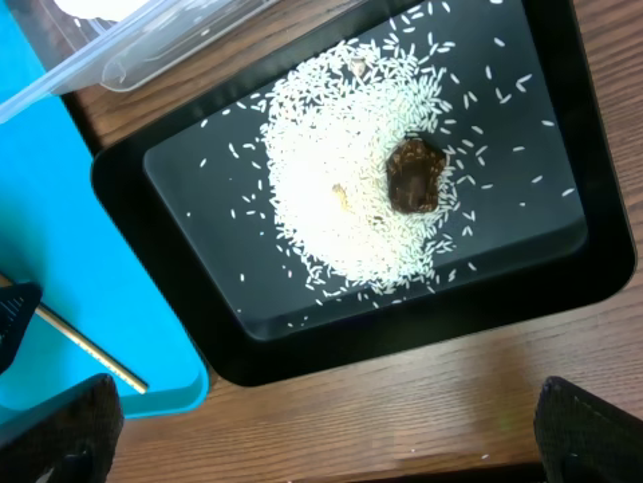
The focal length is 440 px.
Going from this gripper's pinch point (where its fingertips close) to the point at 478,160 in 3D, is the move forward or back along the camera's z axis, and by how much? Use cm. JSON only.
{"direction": "forward", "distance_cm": 15.3}

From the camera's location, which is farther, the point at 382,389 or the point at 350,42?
the point at 382,389

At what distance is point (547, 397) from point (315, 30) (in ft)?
0.693

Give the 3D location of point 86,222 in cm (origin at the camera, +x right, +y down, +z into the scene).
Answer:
(-17.9, -1.5, 33.1)

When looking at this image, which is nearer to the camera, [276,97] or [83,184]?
[276,97]

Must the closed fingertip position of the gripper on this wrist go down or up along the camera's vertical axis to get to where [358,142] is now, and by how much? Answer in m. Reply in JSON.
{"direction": "up", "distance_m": 0.093}

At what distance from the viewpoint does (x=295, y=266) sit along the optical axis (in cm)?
30.7

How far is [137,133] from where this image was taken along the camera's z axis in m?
0.265

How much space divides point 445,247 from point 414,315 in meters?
0.052

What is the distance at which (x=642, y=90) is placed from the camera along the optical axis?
21.9 cm

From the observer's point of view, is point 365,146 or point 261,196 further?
point 261,196

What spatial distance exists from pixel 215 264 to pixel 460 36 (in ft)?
0.715

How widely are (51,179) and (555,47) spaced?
1.106 ft

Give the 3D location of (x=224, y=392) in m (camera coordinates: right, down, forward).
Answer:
(-0.085, 0.133, 0.383)

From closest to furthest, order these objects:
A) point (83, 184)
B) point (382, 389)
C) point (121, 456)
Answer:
point (83, 184)
point (382, 389)
point (121, 456)

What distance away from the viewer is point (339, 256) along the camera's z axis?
29.5 cm

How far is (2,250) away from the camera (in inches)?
14.28

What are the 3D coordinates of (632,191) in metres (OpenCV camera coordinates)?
(0.175, -0.028, 0.240)

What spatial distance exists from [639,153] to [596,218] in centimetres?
4.0

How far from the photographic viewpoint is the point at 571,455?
8.2 cm

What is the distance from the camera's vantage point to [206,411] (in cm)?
39.9

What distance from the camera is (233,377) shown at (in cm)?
31.6

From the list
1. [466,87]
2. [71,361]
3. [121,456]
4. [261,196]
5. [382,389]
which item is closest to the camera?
[466,87]

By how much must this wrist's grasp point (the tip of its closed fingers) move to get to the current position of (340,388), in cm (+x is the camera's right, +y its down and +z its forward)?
(1.5, 8.4, 25.6)

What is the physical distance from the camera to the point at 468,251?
274mm

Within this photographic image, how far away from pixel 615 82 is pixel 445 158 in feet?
0.301

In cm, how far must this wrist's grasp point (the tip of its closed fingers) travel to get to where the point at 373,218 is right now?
18.8
